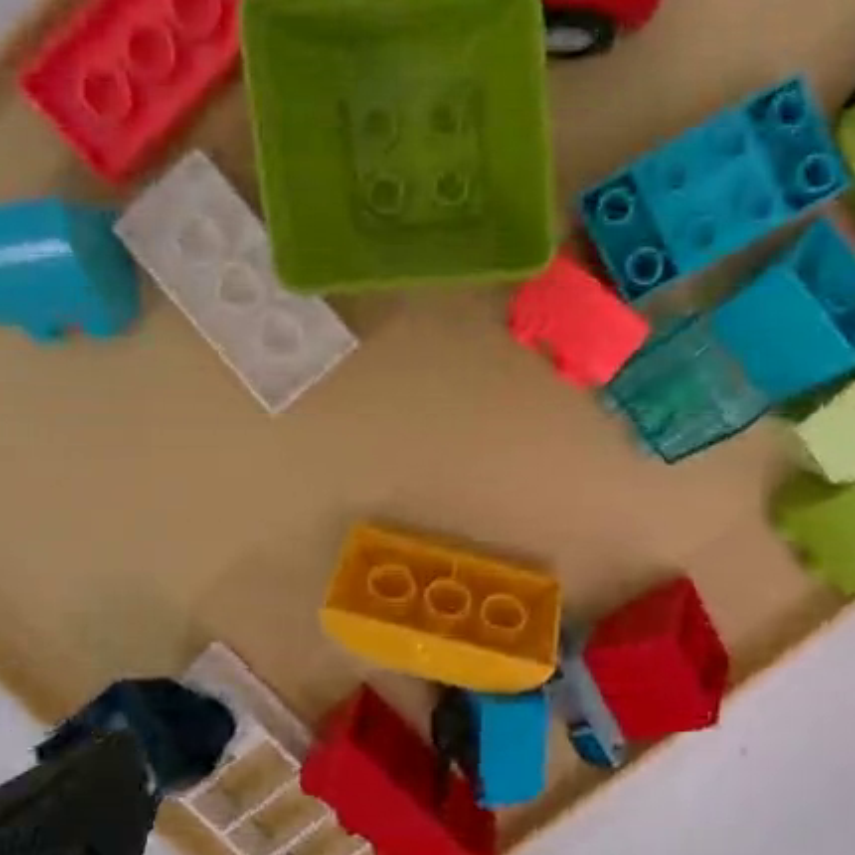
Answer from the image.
how much left or right till im lined up with the orange-yellow curved block at (x=444, y=607)
Tell me briefly.
Roughly 1 inch to the left for the orange-yellow curved block at (x=444, y=607).
Are my fingertips within 2.2 inches of the blue block at (x=512, y=748)?
no
